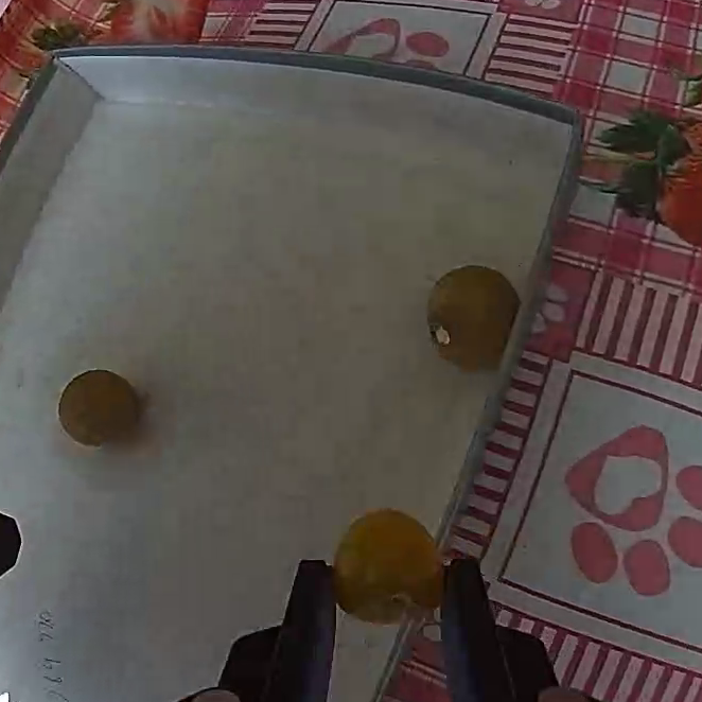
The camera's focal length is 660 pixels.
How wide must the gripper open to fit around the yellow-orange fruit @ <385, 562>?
2.0 centimetres.
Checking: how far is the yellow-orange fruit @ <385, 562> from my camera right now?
11.3 centimetres.
